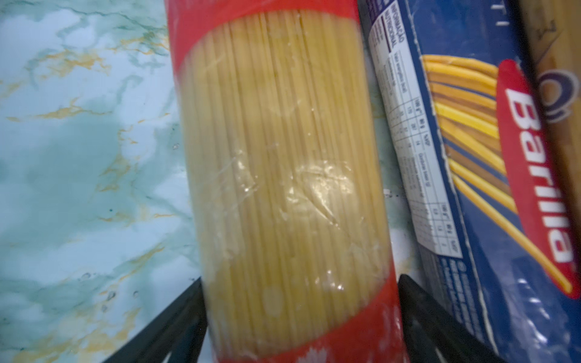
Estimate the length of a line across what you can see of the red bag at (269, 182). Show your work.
Real span ≈ 7.5 cm
Edges: (190, 194), (379, 167)
Span in pixels = sqrt((379 - 190)^2 + (194 - 167)^2) = 191 px
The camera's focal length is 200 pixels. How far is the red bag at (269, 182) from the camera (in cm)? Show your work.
Depth = focal length * real span / span in pixels = 200 * 7.5 / 191 = 7.9 cm
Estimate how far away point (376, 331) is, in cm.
7.6
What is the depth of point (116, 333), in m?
0.094
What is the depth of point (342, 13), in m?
0.082
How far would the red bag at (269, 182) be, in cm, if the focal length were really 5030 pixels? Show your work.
Depth = focal length * real span / span in pixels = 5030 * 7.5 / 191 = 197.5 cm
